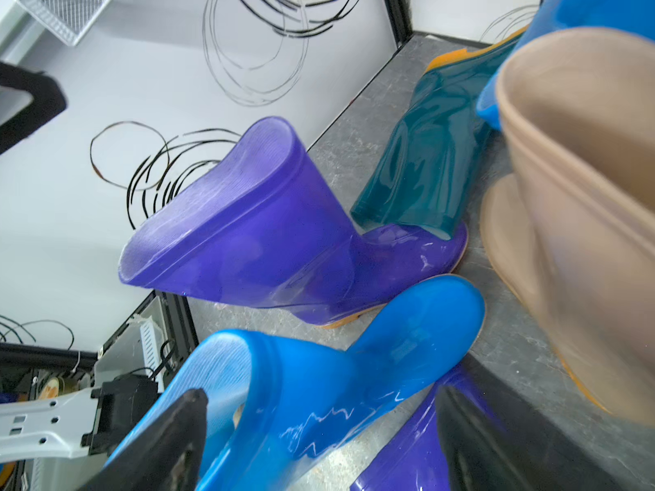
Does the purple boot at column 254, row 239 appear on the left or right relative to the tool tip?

left

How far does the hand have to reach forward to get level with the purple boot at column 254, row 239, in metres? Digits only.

0.116

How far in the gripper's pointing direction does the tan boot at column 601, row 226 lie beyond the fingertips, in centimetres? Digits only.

2.6

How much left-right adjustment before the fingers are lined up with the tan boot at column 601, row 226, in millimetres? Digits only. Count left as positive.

-96

